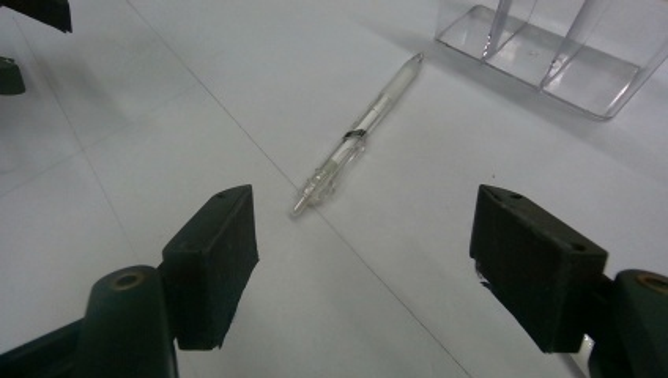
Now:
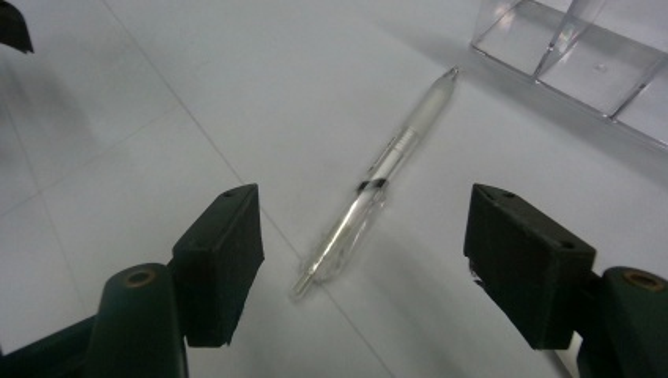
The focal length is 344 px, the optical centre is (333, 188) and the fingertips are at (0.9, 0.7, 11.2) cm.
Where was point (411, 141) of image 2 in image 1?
[386, 104]
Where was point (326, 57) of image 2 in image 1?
[318, 46]
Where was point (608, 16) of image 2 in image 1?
[539, 17]
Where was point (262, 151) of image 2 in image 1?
[268, 116]
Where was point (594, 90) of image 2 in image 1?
[528, 69]
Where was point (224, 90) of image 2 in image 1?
[236, 72]
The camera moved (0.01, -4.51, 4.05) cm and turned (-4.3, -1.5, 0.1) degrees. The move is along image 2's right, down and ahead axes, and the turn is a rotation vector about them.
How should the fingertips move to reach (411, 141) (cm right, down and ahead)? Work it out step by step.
In image 1: (386, 104)
Lens distortion: small
Corrected for the turn = (386, 104) rotated by (4.3, 1.5, -0.1) degrees = (396, 76)
Shift in y = 76 - 141 = -65 px
Pixels from centre = 76 - 188 = -112 px
Depth = (focal length × move down - pixels from centre × move ahead) / shift = (344 × (-4.51) - (-112) × 4.05) / (-65) = (-1551.44 - (-453.6)) / (-65) = -1097.84 / (-65) = 16.9 cm
Right of the camera = (x - centre x) × depth / focal length = (411 - 333) × 16.9 / 344 = 3.8 cm
Down from the camera = (y - centre y) × depth / focal length = (141 - 188) × 16.9 / 344 = -2.3 cm
From the fingertips = (right, down, depth) - fingertips = (3.8, -2.3, 16.9) - (0.9, 0.7, 11.2) = (2.9, -3.0, 5.7) cm
Would closing now pinch that exact spot? no
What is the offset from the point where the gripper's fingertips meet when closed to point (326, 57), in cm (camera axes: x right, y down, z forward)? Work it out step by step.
In image 1: (318, 46)
Lens distortion: small
Corrected for the turn = (318, 46) rotated by (4.3, 1.5, -0.1) degrees = (326, 15)
Shift in y = 15 - 57 = -42 px
Pixels from centre = 15 - 188 = -173 px
Depth = (focal length × move down - pixels from centre × move ahead) / shift = (344 × (-4.51) - (-173) × 4.05) / (-42) = (-1551.44 - (-700.65)) / (-42) = -850.79 / (-42) = 20.3 cm
Right of the camera = (x - centre x) × depth / focal length = (326 - 333) × 20.3 / 344 = -0.4 cm
Down from the camera = (y - centre y) × depth / focal length = (57 - 188) × 20.3 / 344 = -7.7 cm
From the fingertips = (right, down, depth) - fingertips = (-0.4, -7.7, 20.3) - (0.9, 0.7, 11.2) = (-1.3, -8.4, 9.1) cm
Would closing now pinch that exact spot? no
